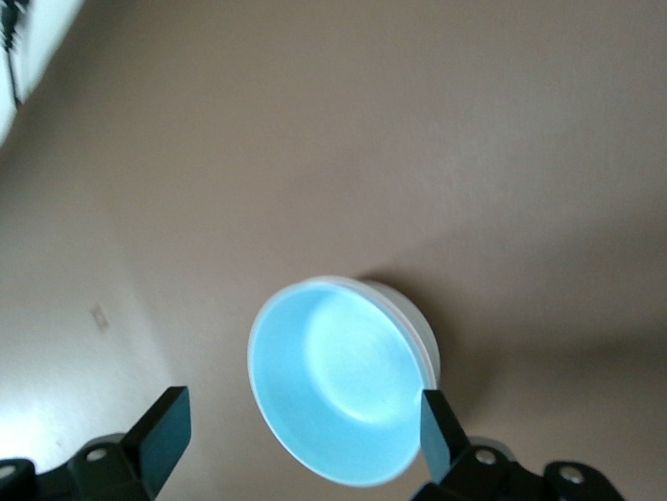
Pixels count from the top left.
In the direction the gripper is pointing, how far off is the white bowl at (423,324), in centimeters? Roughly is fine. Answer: 10
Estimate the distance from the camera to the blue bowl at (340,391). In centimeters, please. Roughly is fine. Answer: 29
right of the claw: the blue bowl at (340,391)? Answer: yes
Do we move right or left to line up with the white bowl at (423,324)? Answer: right
